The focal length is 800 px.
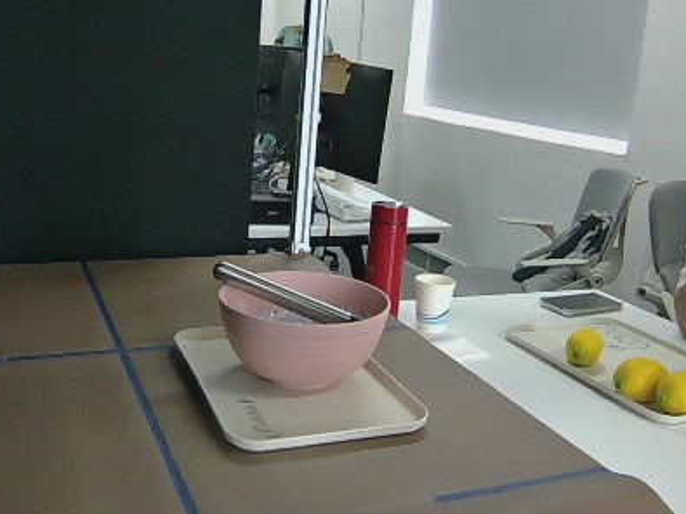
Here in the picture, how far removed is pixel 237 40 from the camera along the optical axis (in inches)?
55.21

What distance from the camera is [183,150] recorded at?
1403 millimetres

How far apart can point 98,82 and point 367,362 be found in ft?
2.248

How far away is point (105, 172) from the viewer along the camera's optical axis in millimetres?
1350

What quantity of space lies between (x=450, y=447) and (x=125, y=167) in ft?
2.643

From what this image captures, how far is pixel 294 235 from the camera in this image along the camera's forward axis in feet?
4.763

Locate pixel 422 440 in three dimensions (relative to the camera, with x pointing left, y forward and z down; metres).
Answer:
(-0.081, 0.827, 0.185)

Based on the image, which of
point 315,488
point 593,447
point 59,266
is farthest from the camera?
point 59,266

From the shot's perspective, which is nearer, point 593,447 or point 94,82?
point 593,447

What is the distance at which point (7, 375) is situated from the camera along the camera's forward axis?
2.913 ft

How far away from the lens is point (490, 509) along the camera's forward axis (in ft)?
2.341

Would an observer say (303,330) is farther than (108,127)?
No

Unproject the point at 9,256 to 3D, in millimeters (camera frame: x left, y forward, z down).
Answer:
(553, 1314, -1)

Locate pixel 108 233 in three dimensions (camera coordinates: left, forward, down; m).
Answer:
(0.406, 1.376, -0.041)

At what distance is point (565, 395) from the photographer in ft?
4.010

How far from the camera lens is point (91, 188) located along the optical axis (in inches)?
52.97

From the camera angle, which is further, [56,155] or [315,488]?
[56,155]

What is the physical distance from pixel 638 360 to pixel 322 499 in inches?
27.28

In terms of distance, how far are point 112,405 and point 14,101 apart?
0.650 metres

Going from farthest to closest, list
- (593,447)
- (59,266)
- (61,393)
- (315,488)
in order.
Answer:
(59,266)
(593,447)
(61,393)
(315,488)

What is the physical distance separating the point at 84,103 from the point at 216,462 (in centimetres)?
77.9

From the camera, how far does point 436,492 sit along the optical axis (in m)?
0.734

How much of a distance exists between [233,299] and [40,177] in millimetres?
562
